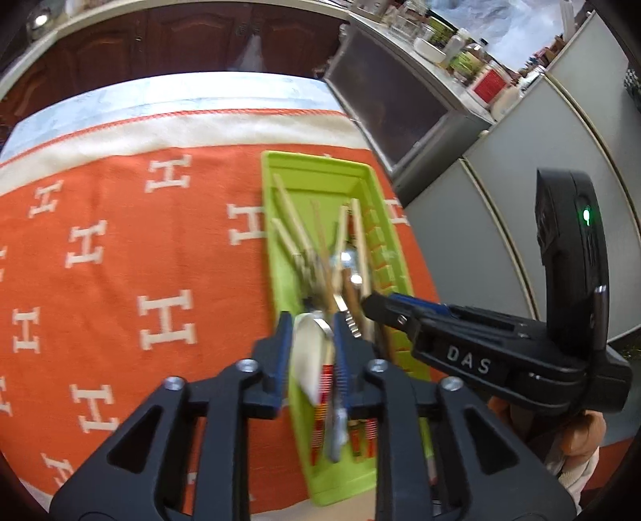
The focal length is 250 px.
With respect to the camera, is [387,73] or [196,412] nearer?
[196,412]

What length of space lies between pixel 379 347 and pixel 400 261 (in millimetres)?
78

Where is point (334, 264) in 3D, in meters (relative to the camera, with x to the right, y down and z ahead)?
(0.019, 0.011, 0.227)

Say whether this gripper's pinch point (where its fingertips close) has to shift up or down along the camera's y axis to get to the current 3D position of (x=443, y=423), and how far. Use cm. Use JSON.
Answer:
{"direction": "down", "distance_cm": 1.7}

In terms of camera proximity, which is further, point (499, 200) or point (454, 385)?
point (499, 200)

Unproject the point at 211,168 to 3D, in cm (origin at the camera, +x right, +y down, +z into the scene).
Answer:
(-11.0, -9.0, 23.9)

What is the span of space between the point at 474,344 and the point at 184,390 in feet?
0.34

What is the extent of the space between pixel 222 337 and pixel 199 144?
0.696ft

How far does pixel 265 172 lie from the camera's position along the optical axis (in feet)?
0.66

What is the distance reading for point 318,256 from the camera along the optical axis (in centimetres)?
22.0

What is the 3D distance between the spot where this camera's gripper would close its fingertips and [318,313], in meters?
0.07

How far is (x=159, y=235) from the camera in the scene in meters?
0.19

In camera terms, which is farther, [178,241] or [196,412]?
[178,241]

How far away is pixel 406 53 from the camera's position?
1.601ft

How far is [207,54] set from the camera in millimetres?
606

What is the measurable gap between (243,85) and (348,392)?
0.43 metres

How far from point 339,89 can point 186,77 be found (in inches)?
27.09

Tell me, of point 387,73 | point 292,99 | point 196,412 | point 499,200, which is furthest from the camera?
point 387,73

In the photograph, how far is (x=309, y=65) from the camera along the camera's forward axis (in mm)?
818

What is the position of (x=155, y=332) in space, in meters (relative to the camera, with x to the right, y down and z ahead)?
(-0.126, 0.063, 0.161)

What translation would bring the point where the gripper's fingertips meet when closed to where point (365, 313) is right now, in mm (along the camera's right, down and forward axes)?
(37, 8, 37)

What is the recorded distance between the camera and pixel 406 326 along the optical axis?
135 millimetres

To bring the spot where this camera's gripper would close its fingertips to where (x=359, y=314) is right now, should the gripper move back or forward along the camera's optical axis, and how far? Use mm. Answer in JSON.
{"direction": "forward", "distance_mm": 70}

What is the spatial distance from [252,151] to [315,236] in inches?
5.00

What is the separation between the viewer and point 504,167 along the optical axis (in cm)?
41.0

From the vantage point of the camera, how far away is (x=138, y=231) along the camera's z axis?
186mm

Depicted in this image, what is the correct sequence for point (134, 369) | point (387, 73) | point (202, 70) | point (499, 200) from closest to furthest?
point (134, 369) → point (499, 200) → point (387, 73) → point (202, 70)
